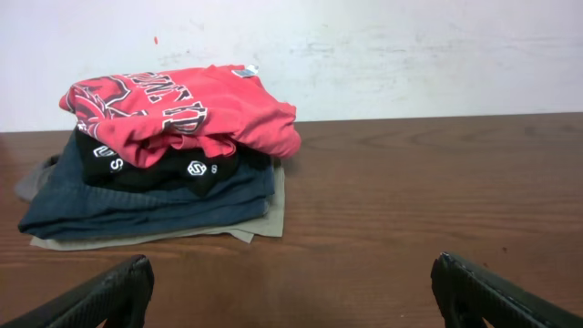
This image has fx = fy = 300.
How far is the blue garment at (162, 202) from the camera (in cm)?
29.9
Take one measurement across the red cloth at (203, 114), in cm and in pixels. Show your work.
Actual span ≈ 24.7 cm
Opposite edges: (78, 123), (294, 108)
Apparent span = √((294 − 78)² + (123 − 108)²) = 217 px
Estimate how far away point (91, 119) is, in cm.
30.6
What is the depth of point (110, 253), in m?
0.313
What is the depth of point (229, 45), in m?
0.535
